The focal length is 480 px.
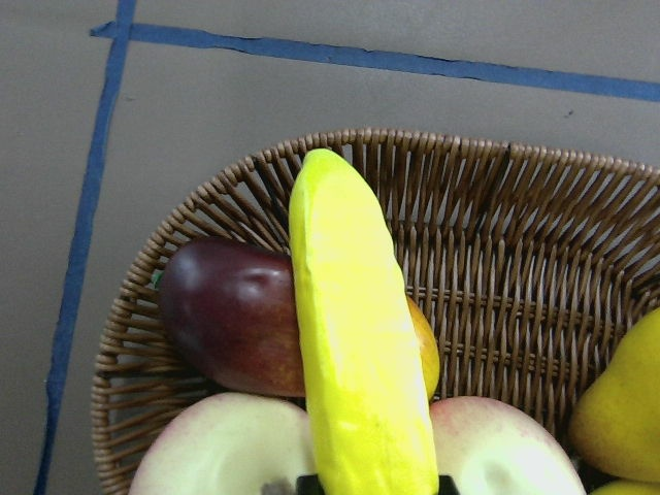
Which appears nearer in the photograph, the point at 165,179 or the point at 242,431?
the point at 242,431

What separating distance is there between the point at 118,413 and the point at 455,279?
16.3 cm

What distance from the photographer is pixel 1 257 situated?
9.88 inches

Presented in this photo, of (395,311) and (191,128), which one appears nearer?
(395,311)

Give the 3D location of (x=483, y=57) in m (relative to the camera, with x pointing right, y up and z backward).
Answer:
(0.080, 0.099, -0.251)

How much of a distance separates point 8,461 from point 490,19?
33.9 centimetres

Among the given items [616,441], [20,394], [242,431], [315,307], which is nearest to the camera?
[315,307]

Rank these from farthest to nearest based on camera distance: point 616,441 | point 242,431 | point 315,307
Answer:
1. point 616,441
2. point 242,431
3. point 315,307

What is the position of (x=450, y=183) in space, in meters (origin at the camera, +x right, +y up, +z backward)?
(0.054, 0.029, -0.217)

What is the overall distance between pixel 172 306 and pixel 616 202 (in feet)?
0.646

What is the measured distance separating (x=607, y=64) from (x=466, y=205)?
11.4 cm

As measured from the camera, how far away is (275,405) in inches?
7.09

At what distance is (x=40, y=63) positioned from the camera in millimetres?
259

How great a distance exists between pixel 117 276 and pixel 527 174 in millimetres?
206

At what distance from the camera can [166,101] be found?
25.5 cm

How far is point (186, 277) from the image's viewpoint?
19.2 cm

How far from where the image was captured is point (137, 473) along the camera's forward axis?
176mm

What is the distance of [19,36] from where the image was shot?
26.1 cm

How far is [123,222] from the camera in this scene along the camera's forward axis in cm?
25.0

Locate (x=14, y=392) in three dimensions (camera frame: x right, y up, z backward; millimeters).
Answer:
(-163, -75, -244)

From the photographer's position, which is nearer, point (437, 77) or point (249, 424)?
point (249, 424)

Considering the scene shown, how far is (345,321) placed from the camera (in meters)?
0.144

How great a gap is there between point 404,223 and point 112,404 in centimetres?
15.3
